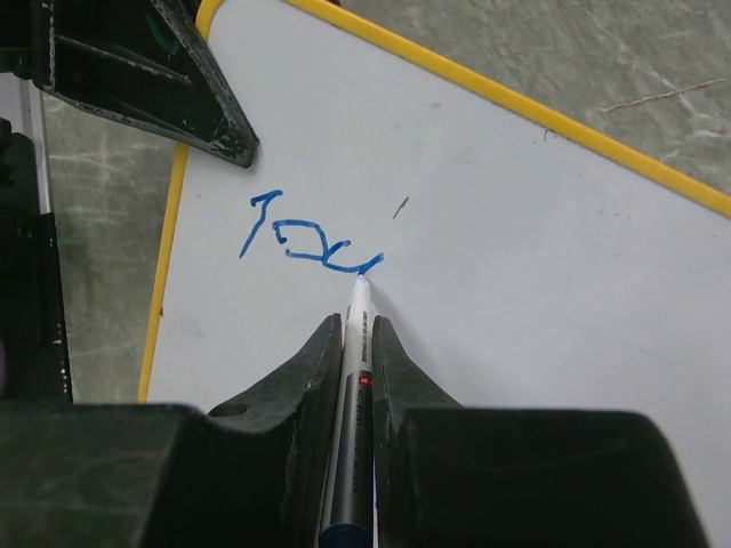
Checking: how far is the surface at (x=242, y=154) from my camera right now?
Approximately 0.191 meters.
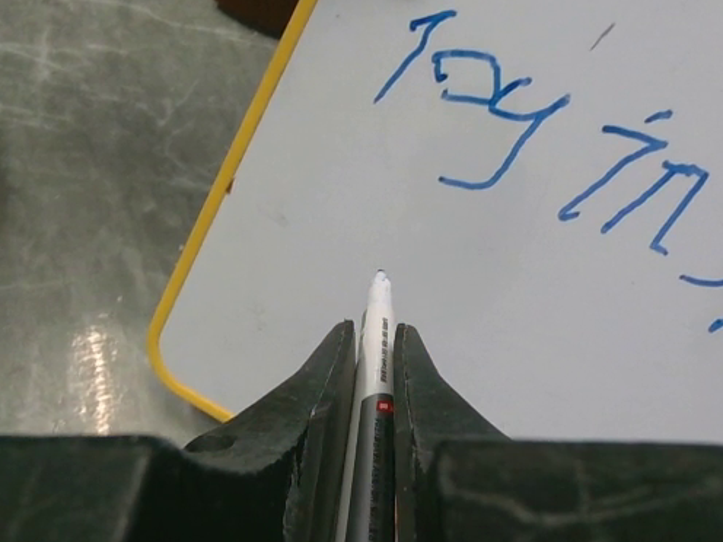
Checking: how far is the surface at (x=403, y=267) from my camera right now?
Approximately 0.237 meters.
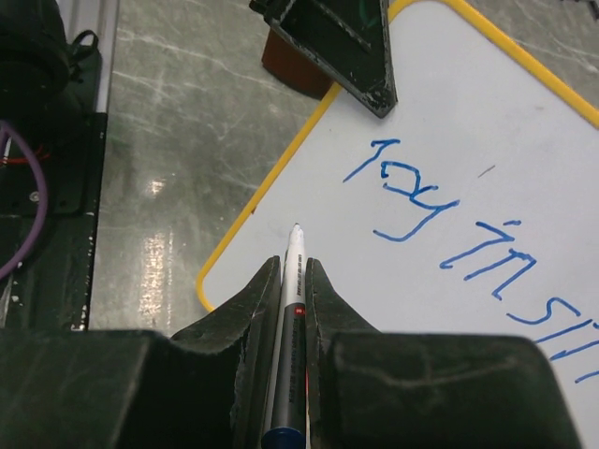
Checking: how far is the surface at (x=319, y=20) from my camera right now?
Approximately 0.203 meters.
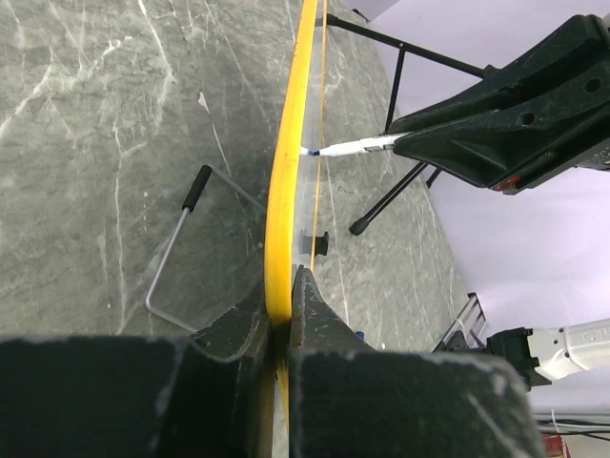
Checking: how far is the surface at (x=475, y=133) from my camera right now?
Approximately 0.236 meters.
